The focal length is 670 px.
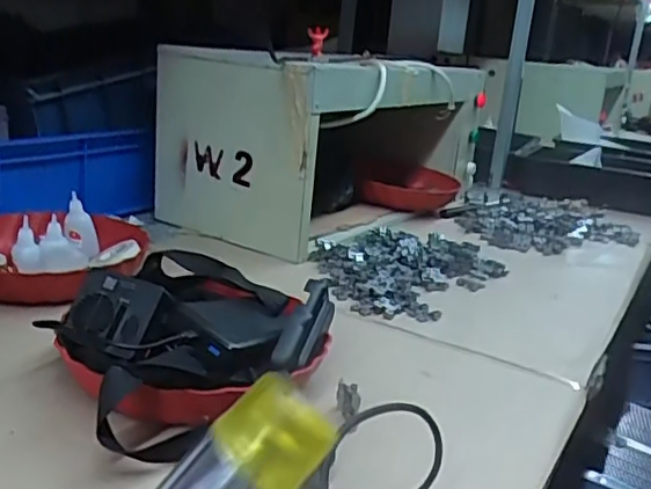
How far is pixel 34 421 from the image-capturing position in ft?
1.818

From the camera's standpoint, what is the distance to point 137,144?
1142mm

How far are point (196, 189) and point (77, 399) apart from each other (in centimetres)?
57.1

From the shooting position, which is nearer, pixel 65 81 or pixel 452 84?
pixel 65 81

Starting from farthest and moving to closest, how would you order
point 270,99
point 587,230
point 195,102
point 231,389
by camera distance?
point 587,230 > point 195,102 > point 270,99 > point 231,389

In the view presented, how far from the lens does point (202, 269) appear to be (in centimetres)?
71.9

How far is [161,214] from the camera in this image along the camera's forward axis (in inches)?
45.37

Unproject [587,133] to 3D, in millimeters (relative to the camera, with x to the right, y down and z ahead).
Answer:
(848, -358, 2175)

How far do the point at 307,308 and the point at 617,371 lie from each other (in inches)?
30.28

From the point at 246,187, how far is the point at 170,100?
0.217 m

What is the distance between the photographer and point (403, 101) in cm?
121.6

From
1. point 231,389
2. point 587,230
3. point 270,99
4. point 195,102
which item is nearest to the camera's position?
point 231,389

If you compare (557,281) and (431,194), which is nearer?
(557,281)

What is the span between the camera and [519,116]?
2527mm

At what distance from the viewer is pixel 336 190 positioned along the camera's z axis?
1.249 m

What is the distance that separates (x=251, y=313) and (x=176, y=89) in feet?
1.957

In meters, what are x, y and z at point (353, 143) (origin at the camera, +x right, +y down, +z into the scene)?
(0.049, -0.175, 1.159)

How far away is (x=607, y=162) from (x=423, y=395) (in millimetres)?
1188

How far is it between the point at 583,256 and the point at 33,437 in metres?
0.934

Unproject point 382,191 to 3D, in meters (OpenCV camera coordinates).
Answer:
(0.111, -0.102, 1.305)

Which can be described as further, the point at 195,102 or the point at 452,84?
the point at 452,84

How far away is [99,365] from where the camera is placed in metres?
0.539

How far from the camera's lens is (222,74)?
1.035 metres
